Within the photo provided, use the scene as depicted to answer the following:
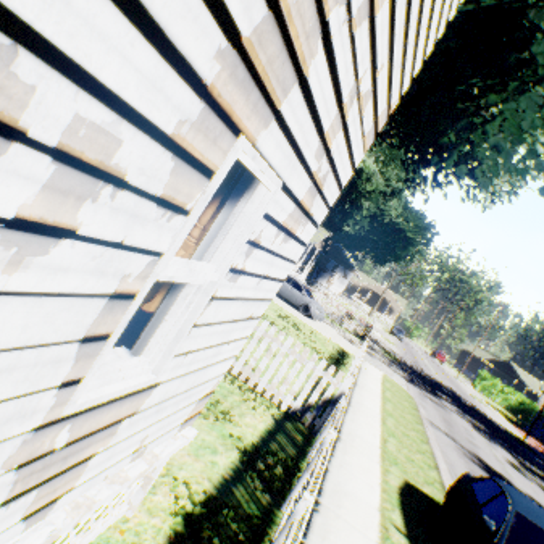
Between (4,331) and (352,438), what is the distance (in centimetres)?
1186

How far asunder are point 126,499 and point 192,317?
288cm

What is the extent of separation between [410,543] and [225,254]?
7575 millimetres

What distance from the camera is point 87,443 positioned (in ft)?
10.4

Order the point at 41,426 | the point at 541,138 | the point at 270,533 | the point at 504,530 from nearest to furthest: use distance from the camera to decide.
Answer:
1. the point at 41,426
2. the point at 270,533
3. the point at 504,530
4. the point at 541,138

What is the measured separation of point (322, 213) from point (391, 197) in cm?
5312

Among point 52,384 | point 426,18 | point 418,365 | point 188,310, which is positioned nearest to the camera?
point 52,384

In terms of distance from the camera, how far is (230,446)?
853 centimetres

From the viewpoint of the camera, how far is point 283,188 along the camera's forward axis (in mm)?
3583

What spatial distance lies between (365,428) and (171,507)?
9.09m

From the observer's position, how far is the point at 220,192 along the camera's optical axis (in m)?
3.30

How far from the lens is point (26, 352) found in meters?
2.00

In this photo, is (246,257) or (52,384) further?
(246,257)

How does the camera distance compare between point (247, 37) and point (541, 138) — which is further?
point (541, 138)

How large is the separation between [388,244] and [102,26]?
58.3m

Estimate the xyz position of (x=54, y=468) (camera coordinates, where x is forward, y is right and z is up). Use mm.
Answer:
(2926, -1152, -1043)

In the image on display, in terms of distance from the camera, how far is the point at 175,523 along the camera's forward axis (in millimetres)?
5893

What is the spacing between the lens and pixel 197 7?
164 centimetres

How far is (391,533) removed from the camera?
8.70 metres

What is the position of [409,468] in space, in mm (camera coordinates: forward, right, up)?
(13009, 3481, -4900)

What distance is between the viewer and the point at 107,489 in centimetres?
385

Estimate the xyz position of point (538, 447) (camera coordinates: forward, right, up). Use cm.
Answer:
(4281, 2254, -1473)

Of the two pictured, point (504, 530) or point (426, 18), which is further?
point (504, 530)
